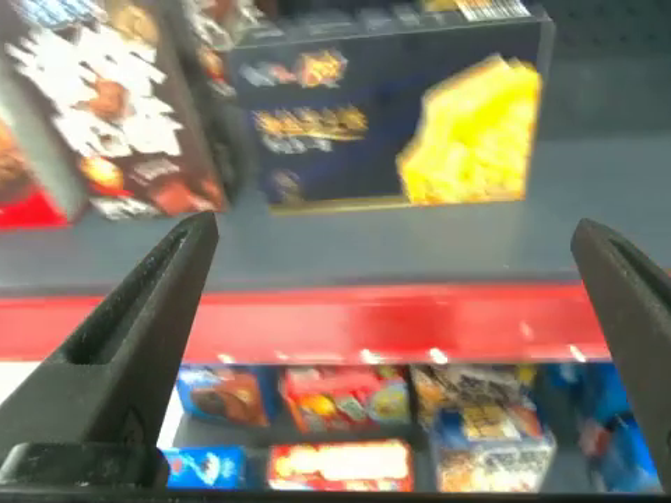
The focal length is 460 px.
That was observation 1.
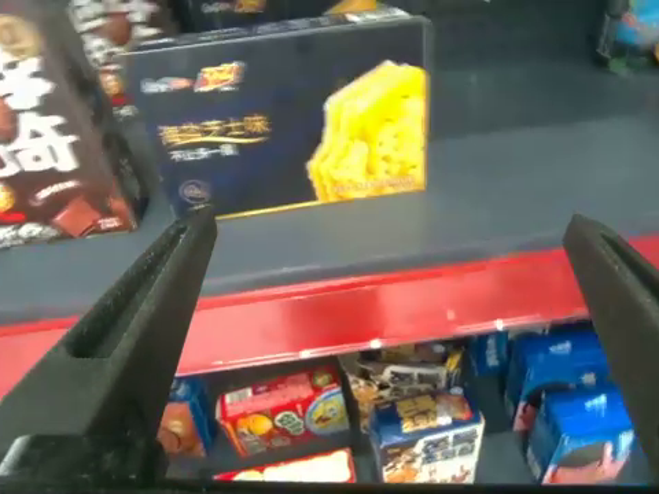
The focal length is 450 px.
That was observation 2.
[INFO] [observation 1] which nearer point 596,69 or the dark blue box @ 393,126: the dark blue box @ 393,126
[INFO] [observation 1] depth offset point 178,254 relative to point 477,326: -0.124 m
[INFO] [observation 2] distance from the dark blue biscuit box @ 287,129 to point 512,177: 0.145 m
